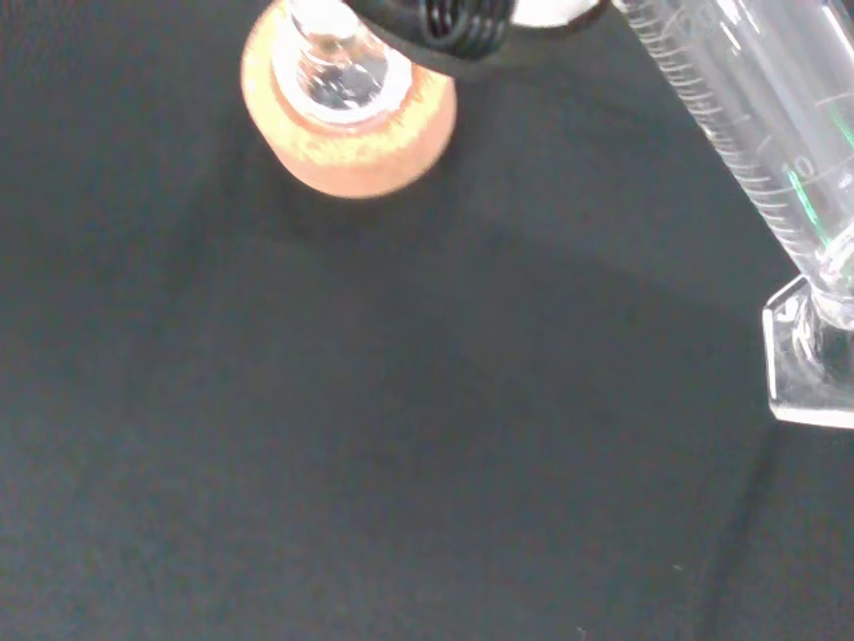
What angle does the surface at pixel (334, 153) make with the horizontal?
25°.
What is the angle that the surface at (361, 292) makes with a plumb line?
90°.
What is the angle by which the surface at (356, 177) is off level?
84°.
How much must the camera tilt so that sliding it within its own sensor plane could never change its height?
14°.
